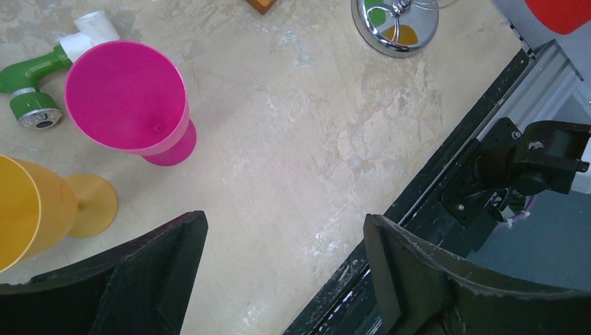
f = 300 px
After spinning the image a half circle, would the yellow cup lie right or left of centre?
right
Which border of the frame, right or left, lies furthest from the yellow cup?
right
